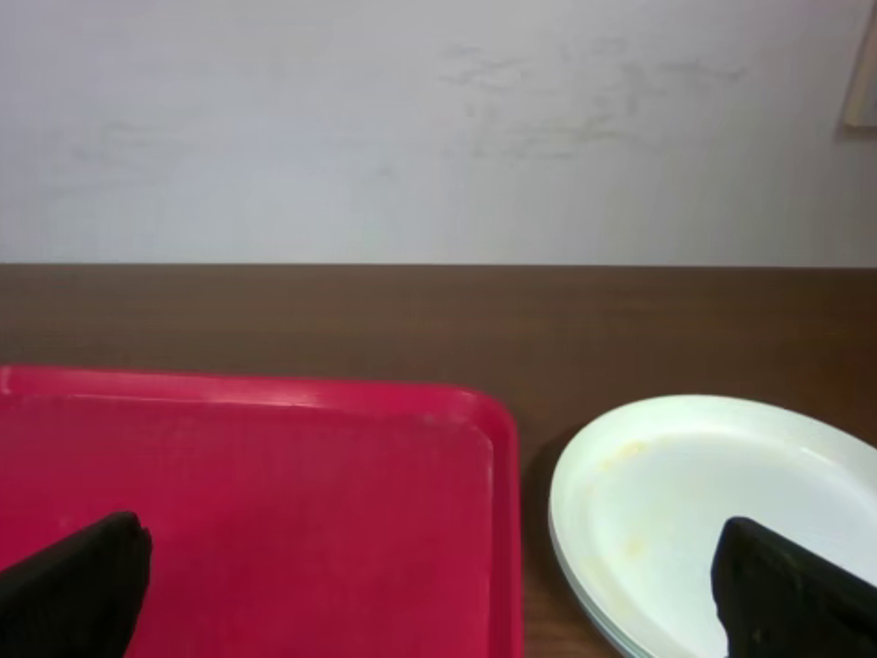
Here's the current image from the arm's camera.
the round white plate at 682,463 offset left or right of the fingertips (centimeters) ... right: 14
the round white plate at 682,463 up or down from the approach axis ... down
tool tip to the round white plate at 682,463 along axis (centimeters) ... 20
